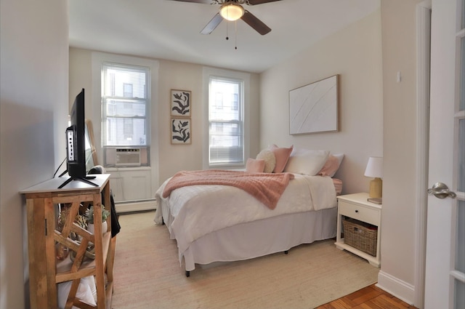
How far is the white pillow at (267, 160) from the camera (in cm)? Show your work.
Edges: (265, 148), (265, 172)
True span ≈ 35.0 cm
Span in the image = 172 - 148 = 24 px
Focal length ≈ 220 px
Distance = focal length · true span / span in the image = 220 · 35.0 / 24 = 320.8 cm
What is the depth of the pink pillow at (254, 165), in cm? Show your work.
Edges: (245, 165), (265, 165)
True span ≈ 27.5 cm
Span in the image = 265 - 245 = 20 px
Distance = focal length · true span / span in the image = 220 · 27.5 / 20 = 302.5 cm
